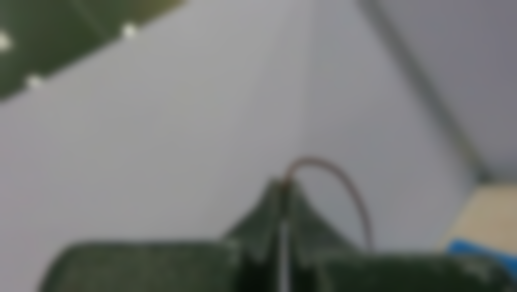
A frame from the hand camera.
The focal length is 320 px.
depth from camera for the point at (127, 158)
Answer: The depth is 70.5 centimetres.
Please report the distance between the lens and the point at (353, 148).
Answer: It's 87.4 centimetres away.
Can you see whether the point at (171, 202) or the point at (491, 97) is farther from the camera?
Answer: That would be the point at (491, 97).
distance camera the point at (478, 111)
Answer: I'd say 89.1 centimetres.
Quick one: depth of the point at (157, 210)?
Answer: The point at (157, 210) sits about 70.7 centimetres away.
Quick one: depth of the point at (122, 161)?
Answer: It's roughly 70.2 centimetres from the lens.
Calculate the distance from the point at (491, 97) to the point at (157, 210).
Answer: The distance is about 91.7 centimetres.
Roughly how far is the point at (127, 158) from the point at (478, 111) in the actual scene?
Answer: Approximately 95.5 centimetres.
